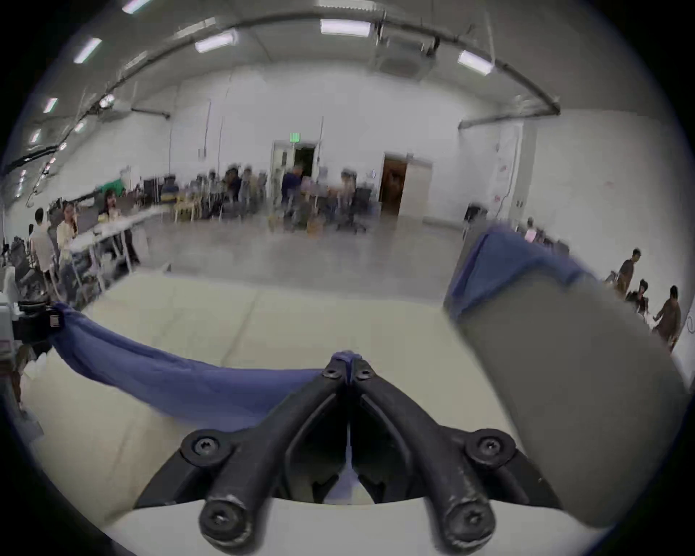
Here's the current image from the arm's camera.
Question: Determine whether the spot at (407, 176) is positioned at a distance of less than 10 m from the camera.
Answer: Yep.

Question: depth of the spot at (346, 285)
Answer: 2.17 m.

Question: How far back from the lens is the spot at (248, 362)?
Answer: 0.58 m.

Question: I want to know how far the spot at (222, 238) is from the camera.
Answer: 3.05 m.

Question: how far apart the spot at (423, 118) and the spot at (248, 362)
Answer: 7.53 m.

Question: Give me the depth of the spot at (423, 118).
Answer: 5.02 m.

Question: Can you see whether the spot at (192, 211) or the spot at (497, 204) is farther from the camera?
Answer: The spot at (497, 204).

